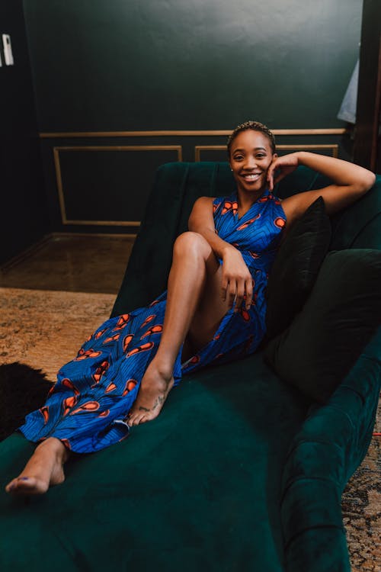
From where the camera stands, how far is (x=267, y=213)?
176 cm

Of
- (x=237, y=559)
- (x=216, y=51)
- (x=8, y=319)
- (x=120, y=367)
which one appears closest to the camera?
(x=237, y=559)

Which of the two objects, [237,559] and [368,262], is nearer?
[237,559]

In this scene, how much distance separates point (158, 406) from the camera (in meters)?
1.36

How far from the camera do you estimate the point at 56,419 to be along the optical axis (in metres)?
1.35

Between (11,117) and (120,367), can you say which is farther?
(11,117)

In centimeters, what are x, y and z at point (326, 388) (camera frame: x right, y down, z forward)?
(32, 24, 118)

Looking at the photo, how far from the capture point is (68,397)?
1.41 metres

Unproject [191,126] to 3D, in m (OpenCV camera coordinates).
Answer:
(0.01, -1.24, 3.92)

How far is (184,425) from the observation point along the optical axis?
1256mm

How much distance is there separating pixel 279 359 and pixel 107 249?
2937 mm

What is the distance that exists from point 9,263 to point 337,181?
285cm

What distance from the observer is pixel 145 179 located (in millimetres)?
4141

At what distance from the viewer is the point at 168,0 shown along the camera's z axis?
3654 millimetres

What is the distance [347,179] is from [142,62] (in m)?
2.75

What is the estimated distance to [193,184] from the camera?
6.45ft

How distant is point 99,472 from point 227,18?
3.43 m

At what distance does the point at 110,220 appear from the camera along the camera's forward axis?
14.1ft

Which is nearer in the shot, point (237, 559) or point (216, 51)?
point (237, 559)

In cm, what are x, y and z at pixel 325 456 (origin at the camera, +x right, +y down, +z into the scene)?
(26, 33, 99)

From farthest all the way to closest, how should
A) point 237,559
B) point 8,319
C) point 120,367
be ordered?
point 8,319, point 120,367, point 237,559

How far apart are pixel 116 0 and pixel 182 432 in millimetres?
3534

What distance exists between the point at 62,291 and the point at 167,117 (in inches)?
64.3
